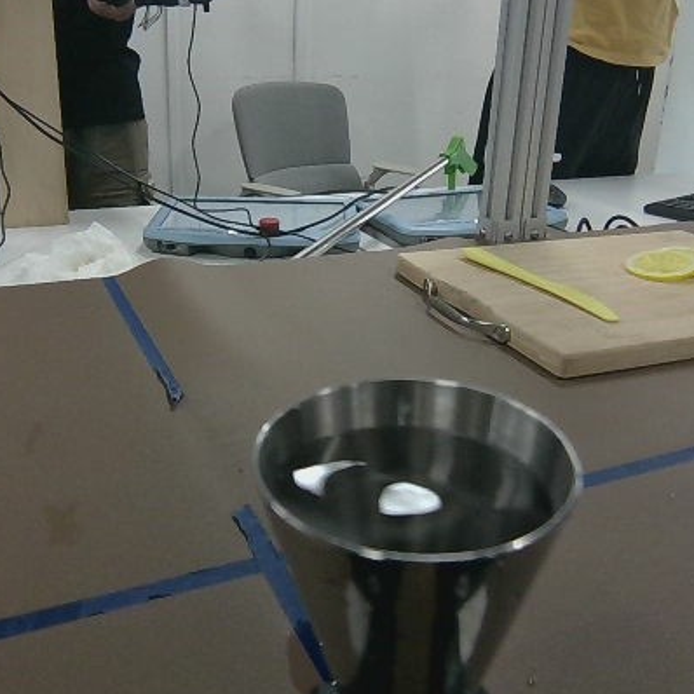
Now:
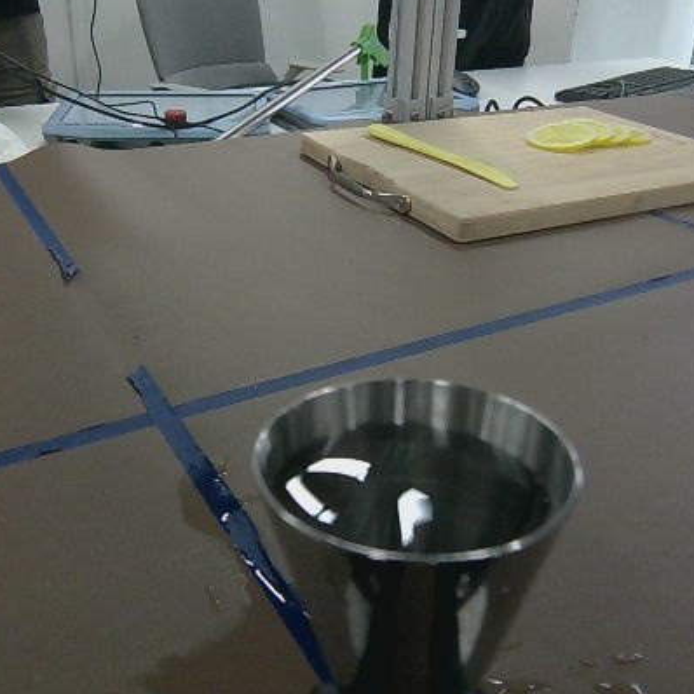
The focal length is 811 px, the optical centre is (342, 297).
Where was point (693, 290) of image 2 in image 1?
out of view
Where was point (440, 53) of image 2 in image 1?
[535, 177]
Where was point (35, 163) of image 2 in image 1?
[144, 278]
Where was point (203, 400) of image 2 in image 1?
hidden
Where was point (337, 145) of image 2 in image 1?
[432, 267]
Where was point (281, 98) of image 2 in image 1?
[371, 208]
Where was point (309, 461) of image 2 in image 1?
moved
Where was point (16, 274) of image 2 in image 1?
[125, 396]
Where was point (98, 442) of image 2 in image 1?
[205, 588]
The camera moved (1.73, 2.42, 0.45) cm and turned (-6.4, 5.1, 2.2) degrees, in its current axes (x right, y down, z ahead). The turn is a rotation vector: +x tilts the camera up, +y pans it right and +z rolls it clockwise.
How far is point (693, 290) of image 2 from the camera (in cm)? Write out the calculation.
In image 1: out of view, so can't triangulate
Depth ≈ 47.2 cm
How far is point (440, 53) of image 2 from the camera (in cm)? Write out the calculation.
In image 1: (535, 177)
Lens distortion: small
With the camera's turn undone = (535, 177) rotated by (6.4, -5.1, -2.2) degrees = (457, 79)
Parallax in y = 79 − 53 = 26 px
Pixels from centre = 79 − 297 = -218 px
Depth = (focal length × move down − pixels from centre × move ahead) / parallax = (811 × 2.42 − (-218) × 0.45) / 26 = (1962.62 − (-98.1)) / 26 = 2060.72 / 26 = 79.3 cm
